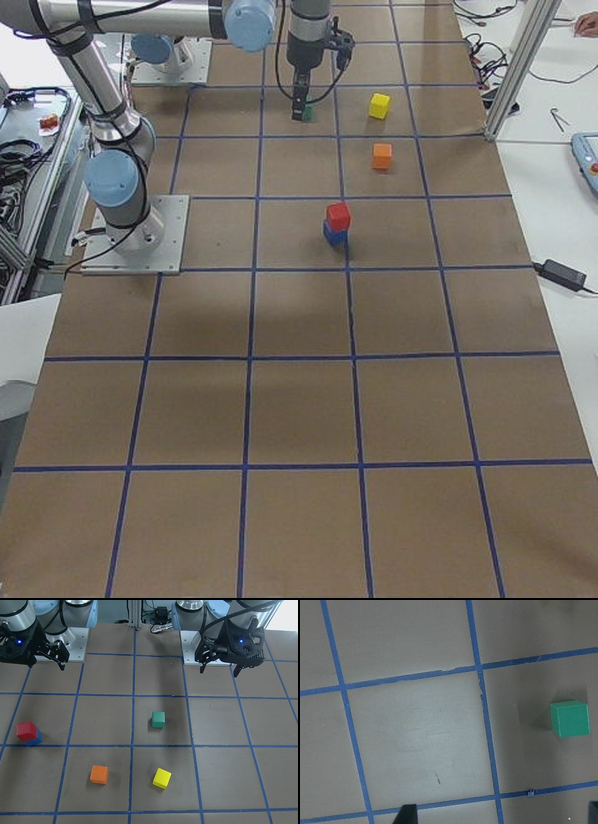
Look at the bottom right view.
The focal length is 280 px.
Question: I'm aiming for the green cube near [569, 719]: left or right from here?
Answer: right

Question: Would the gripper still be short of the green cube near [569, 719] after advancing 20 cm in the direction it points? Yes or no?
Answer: yes

